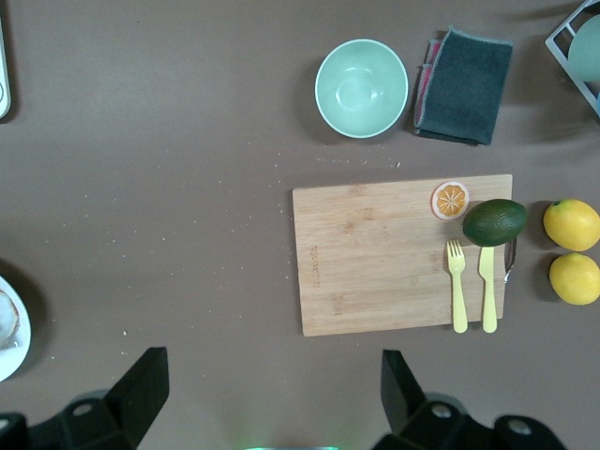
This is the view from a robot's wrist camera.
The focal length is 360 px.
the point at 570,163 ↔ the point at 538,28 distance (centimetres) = 20.2
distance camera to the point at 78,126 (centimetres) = 50.5
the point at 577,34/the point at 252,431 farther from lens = point at 252,431
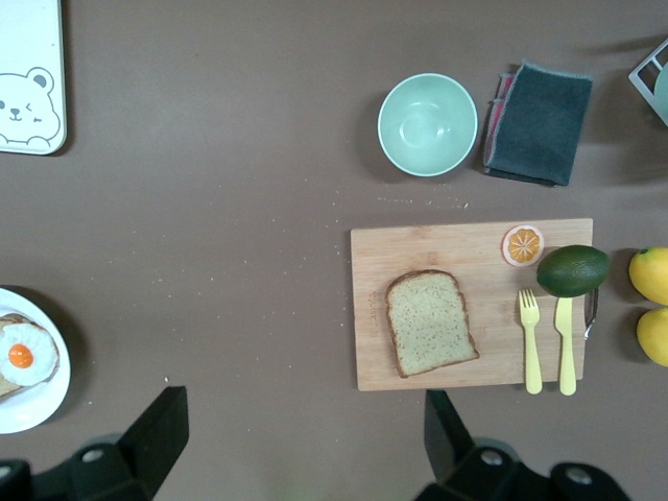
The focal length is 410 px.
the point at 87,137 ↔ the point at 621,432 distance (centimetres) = 88.6
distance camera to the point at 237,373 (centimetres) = 60.1
